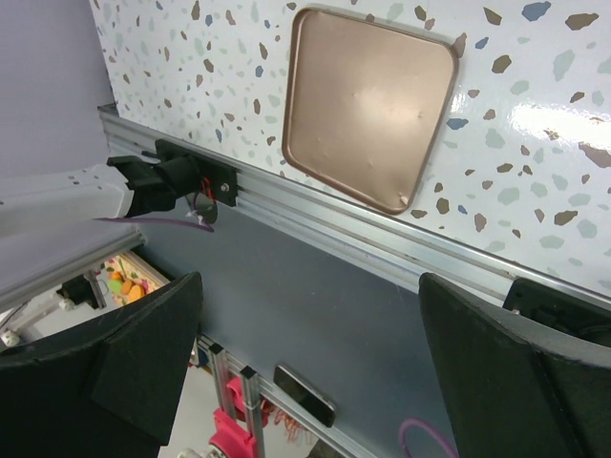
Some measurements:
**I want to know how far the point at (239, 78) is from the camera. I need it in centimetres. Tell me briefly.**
Roughly 49.9 cm.

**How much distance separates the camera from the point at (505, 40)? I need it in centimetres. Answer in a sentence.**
Its depth is about 30.4 cm.

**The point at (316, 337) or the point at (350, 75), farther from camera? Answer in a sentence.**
The point at (316, 337) is deeper.

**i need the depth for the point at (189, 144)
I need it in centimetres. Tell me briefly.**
Roughly 63.2 cm from the viewpoint.

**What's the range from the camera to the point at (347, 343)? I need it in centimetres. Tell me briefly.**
Close to 60.3 cm.

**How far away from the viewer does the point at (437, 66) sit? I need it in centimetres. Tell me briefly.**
About 34.1 cm.

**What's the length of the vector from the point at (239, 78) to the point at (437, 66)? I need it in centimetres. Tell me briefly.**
Just about 27.0 cm.

